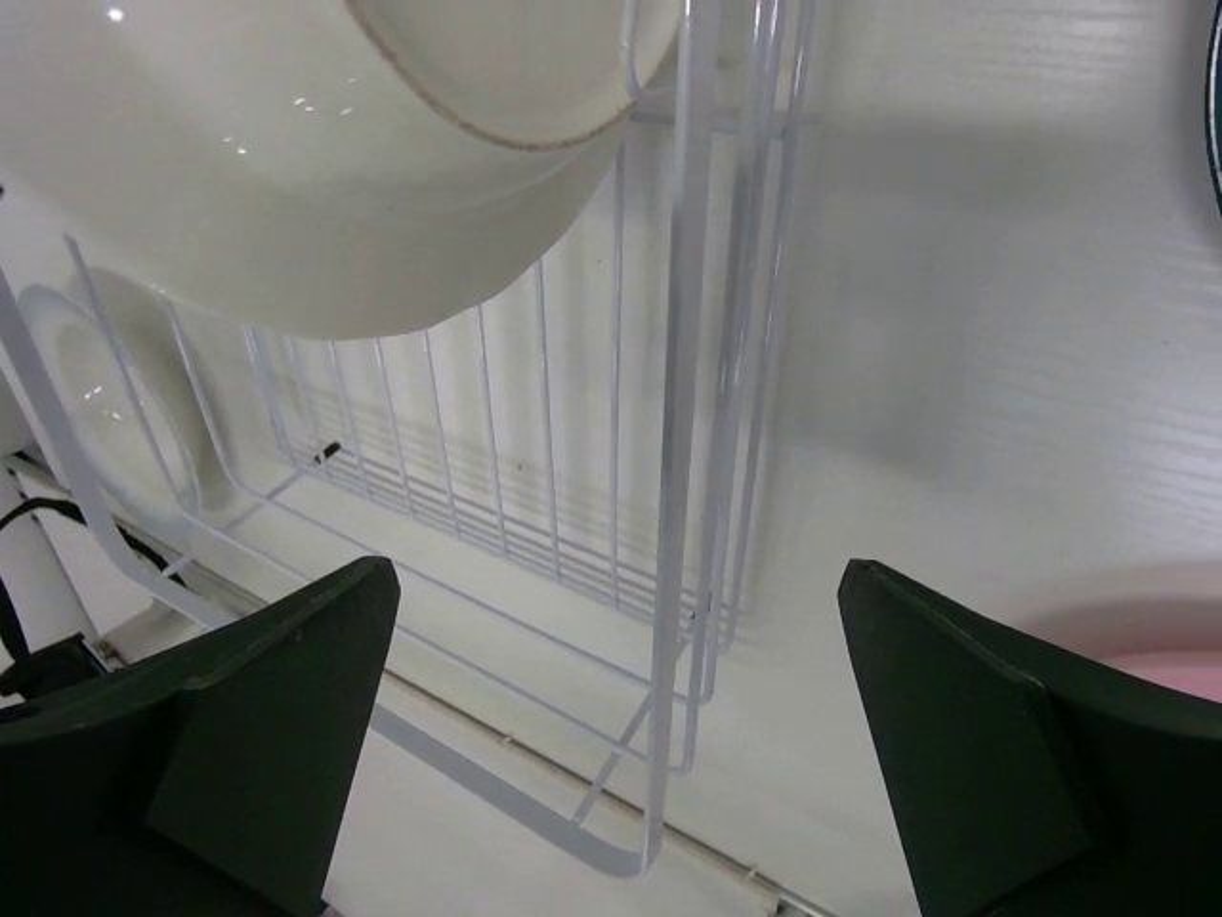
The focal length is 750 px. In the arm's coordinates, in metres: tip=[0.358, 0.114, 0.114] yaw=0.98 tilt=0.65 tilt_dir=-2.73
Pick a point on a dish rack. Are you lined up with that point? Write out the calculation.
Dish rack: pixel (340, 425)
Where the gripper would land if it went straight down: (827, 366)
Error right in the image ≈ -0.259 m
Error up in the image ≈ -0.089 m
Image right, in the arm's axes = (cos(yaw), sin(yaw)) = (cos(0.98), sin(0.98)) = (0.557, 0.830)
Image up, in the arm's axes = (-sin(yaw), cos(yaw)) = (-0.830, 0.557)
Move = error right × image right + error up × image up = -0.259 × (0.557, 0.830) + (-0.089) × (-0.830, 0.557) = (-0.070, -0.265) m
Goal = tip + move = (0.358, 0.114) + (-0.070, -0.265) = (0.288, -0.151) m
Distance to move = √((-0.070)² + (-0.265)²) = 0.274 m
Lined up (within 0.02 m)? 0.274 ≥ 0.02, so no
